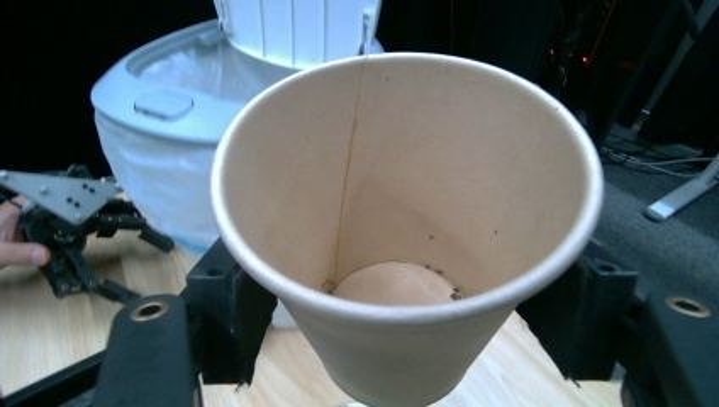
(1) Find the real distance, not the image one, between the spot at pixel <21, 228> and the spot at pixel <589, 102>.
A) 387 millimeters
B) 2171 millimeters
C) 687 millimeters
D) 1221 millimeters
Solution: B)
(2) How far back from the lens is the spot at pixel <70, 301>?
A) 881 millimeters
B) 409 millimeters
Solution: B)
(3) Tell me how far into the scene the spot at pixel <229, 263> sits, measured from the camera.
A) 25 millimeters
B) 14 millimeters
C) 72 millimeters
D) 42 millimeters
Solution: C)
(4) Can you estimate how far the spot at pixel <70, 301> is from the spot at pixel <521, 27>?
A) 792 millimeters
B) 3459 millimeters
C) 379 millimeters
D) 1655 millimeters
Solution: D)
